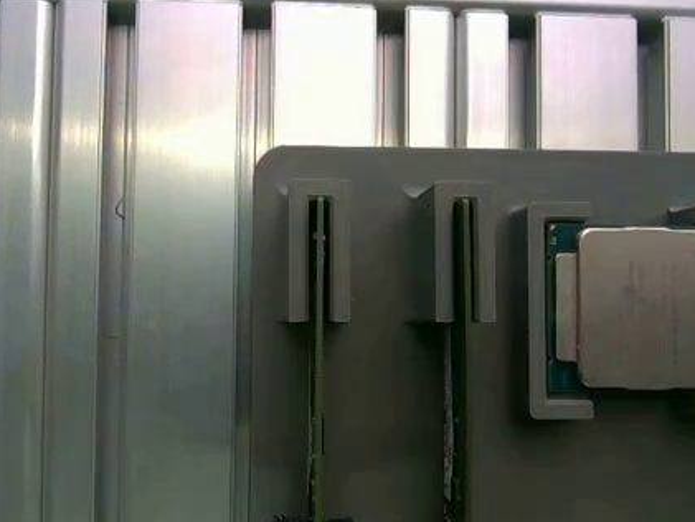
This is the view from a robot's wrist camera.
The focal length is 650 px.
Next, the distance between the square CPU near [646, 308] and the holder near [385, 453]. 7.9 cm.
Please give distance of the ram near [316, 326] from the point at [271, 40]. 9.0 cm.
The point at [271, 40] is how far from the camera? 19.4 cm.
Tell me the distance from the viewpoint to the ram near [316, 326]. 15.9 cm.
